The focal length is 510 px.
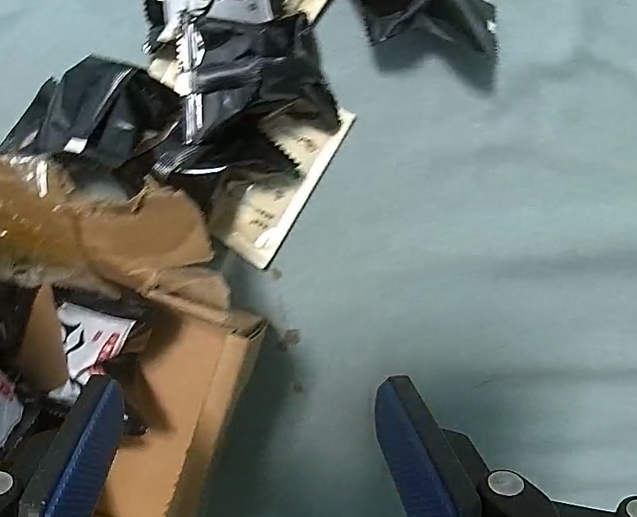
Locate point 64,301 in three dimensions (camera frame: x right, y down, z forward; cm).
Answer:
(-10.0, 1.7, 18.7)

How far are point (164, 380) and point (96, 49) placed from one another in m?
0.156

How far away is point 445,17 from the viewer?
18.4cm

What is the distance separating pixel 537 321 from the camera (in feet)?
0.682

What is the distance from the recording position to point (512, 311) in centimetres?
20.8

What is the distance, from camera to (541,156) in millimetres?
208

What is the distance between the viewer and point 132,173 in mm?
188

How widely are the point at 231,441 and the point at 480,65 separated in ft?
0.643

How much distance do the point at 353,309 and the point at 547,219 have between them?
3.65 inches

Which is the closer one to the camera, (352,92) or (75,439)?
(75,439)

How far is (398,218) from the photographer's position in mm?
210

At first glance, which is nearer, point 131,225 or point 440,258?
point 131,225

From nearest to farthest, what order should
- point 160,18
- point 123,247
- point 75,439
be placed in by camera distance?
point 75,439 < point 123,247 < point 160,18

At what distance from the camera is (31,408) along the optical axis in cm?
18.4

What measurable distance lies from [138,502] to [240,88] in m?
0.186

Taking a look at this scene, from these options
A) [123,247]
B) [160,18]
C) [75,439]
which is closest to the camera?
[75,439]

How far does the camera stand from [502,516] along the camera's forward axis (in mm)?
70

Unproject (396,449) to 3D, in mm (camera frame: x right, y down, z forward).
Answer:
(17, 39, 100)

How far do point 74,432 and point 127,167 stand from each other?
0.124 metres

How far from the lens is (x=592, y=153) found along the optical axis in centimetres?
20.8

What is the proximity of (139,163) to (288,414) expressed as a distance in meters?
0.120

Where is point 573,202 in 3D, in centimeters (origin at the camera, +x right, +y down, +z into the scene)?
(11.3, -2.4, 20.8)

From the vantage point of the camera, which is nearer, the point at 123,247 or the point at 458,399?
the point at 123,247
